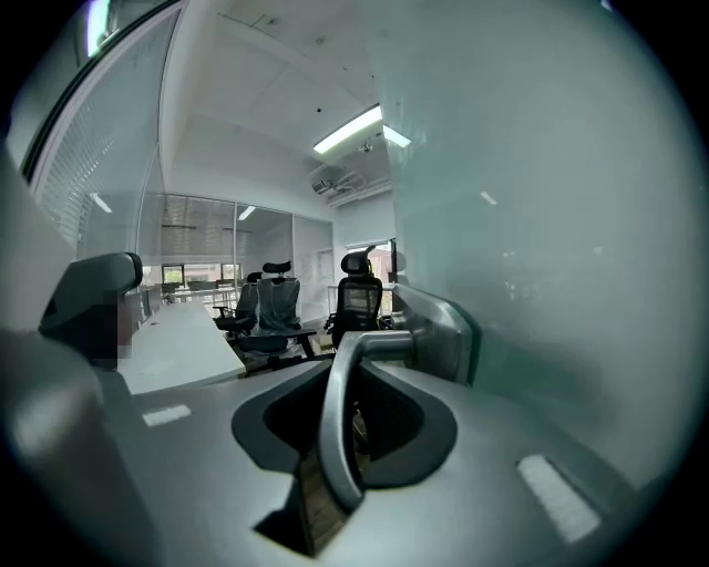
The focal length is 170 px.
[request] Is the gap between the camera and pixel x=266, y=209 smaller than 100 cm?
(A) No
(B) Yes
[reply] (A)
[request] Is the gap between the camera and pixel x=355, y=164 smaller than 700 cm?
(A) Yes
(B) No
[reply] (A)
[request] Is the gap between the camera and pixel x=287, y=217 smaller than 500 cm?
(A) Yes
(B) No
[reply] (A)
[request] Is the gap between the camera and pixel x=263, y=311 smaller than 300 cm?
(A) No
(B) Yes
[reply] (B)
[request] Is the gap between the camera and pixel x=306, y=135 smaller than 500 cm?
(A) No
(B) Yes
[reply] (B)
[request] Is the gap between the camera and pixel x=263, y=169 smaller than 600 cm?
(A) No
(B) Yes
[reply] (B)
